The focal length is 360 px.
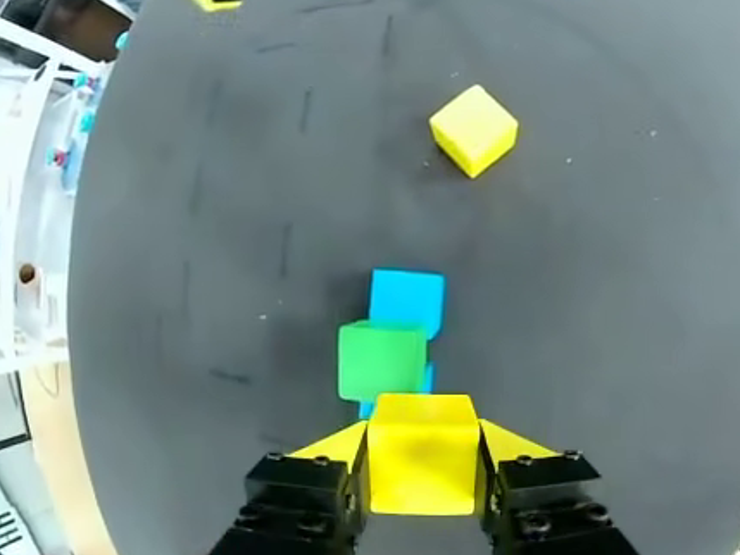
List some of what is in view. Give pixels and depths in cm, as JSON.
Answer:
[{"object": "yellow cube", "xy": [425, 455], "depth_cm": 9.0}, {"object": "green cube", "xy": [382, 359], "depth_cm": 13.5}]

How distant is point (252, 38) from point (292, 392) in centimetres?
26.1

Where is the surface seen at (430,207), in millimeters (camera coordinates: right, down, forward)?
(32, -37, 190)

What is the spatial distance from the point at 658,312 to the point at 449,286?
0.120 m

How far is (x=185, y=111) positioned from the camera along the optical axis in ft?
0.808

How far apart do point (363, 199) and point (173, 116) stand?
193 millimetres

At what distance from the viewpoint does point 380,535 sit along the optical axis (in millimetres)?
196

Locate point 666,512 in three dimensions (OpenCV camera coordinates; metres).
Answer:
(0.189, 0.158, 0.140)

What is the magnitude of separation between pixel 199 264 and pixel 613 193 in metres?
0.263

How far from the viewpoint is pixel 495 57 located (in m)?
0.179

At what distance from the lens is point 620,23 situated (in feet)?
0.505

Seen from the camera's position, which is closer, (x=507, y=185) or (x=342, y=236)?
(x=507, y=185)

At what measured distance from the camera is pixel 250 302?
22.1 centimetres

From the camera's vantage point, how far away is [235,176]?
0.227 meters

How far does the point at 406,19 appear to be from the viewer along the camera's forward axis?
0.641 ft

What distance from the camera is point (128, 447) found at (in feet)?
0.880

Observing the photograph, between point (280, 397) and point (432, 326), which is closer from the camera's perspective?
point (432, 326)
